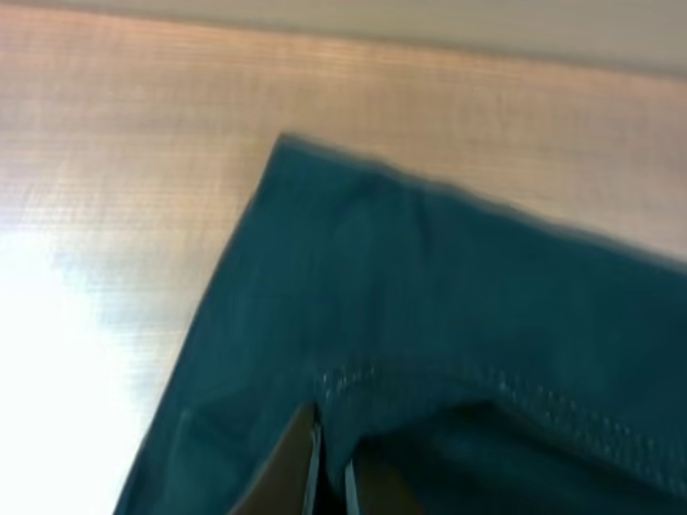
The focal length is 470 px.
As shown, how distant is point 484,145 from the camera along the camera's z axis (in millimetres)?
370

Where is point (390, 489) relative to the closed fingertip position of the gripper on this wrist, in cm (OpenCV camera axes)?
(0.8, -0.4, -3.5)

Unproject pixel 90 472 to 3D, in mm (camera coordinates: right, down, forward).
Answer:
(-142, 121, 257)

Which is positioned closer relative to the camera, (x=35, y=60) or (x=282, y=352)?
(x=282, y=352)

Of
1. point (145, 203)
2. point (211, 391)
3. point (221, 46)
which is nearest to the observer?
point (211, 391)

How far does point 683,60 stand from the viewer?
40.7 cm

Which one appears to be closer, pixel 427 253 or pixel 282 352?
pixel 282 352

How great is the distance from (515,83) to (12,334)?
0.415 meters

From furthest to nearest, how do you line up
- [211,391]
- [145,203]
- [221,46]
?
[221,46]
[145,203]
[211,391]

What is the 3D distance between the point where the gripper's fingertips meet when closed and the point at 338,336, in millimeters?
197

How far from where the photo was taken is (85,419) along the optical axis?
0.869 feet

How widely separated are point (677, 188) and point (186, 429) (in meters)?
0.419

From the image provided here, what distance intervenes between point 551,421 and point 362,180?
0.203 metres

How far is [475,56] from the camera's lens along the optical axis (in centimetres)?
39.8

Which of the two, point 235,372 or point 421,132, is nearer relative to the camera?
point 235,372

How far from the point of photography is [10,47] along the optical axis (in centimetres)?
33.5

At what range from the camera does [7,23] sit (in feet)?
1.117

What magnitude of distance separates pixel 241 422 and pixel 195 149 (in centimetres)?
19.0

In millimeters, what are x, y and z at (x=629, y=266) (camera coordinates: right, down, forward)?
(217, 7, 353)

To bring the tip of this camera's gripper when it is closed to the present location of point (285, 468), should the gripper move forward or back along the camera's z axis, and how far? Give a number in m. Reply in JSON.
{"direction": "back", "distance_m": 0.030}

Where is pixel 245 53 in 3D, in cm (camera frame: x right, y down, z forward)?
(-7.7, -16.1, 36.4)

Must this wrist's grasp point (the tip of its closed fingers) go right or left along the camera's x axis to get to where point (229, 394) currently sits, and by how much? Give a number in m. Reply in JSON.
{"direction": "left", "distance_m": 0.067}

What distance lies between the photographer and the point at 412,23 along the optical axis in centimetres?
36.2

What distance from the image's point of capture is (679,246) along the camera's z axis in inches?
14.47

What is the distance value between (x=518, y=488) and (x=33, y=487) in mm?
273

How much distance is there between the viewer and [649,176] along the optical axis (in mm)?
385

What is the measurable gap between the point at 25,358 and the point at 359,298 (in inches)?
8.07
